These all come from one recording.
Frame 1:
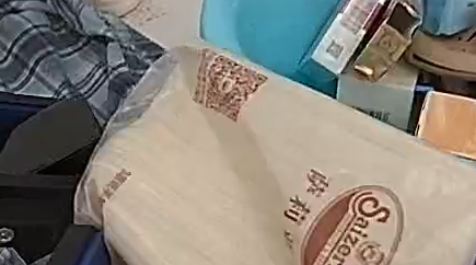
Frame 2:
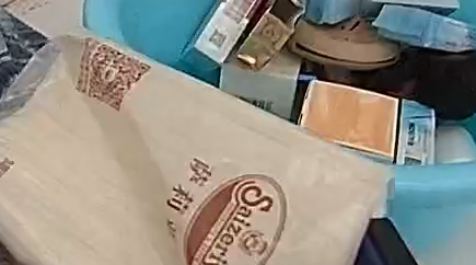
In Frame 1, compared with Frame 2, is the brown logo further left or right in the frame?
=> right
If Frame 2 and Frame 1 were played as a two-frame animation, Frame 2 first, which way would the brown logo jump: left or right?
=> right
